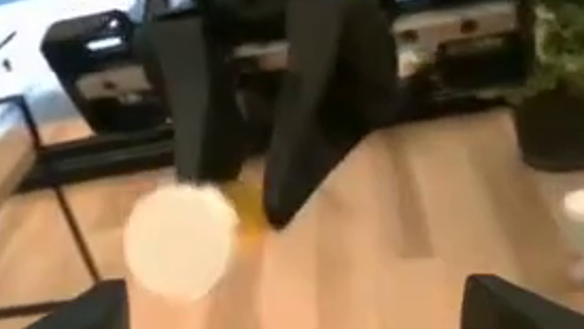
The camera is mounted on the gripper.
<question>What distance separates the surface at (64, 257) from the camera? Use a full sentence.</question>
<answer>The depth of the surface at (64, 257) is 61 centimeters.</answer>
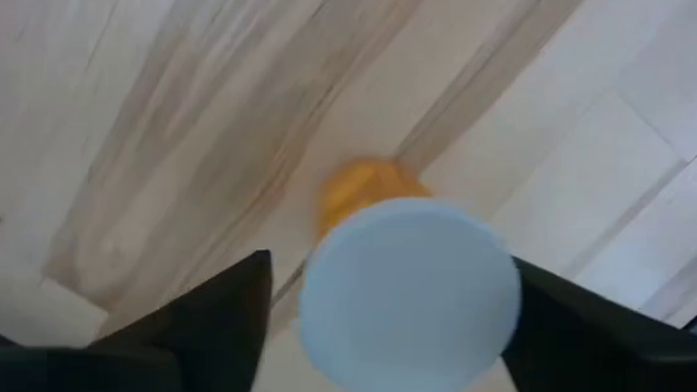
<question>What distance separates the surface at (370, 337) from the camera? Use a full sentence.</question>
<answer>The depth of the surface at (370, 337) is 8 centimeters.</answer>
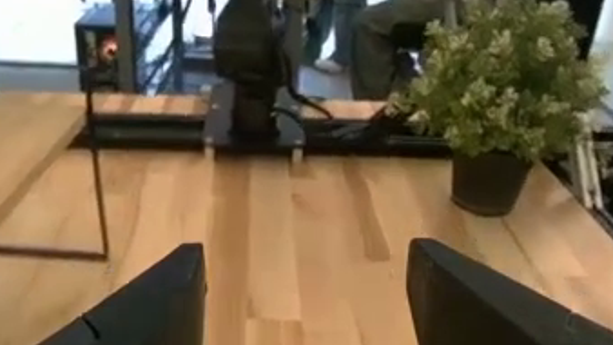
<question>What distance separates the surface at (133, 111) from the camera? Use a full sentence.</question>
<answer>The depth of the surface at (133, 111) is 82 centimeters.</answer>
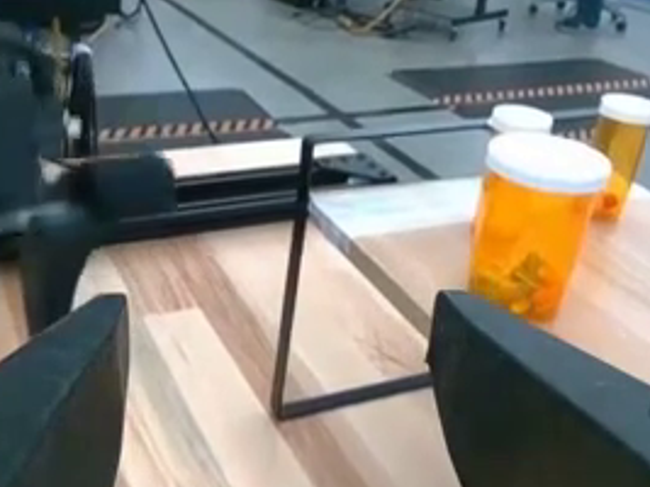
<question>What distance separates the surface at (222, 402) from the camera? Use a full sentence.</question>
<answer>The depth of the surface at (222, 402) is 49 centimeters.</answer>
